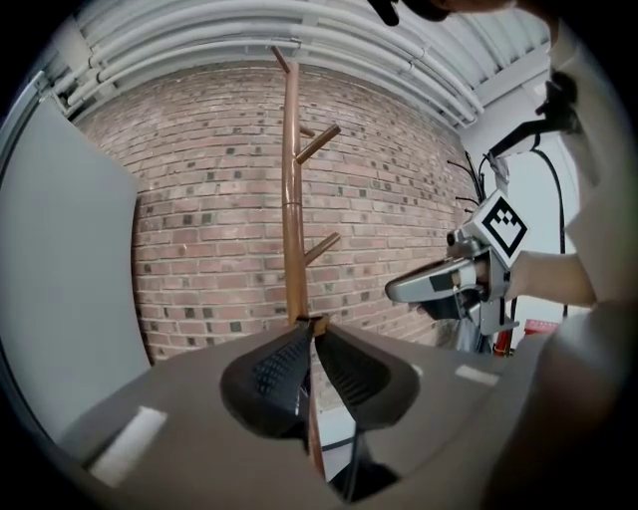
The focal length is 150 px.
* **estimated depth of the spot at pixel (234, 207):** 501 millimetres.
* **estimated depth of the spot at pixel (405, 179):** 730 millimetres.
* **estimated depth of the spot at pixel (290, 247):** 219 millimetres.
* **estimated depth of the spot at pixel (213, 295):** 470 millimetres.
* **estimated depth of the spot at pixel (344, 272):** 605 millimetres.
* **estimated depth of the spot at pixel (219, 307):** 474 millimetres.
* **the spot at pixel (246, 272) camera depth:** 507 millimetres.
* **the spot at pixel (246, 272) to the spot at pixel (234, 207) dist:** 244 millimetres.
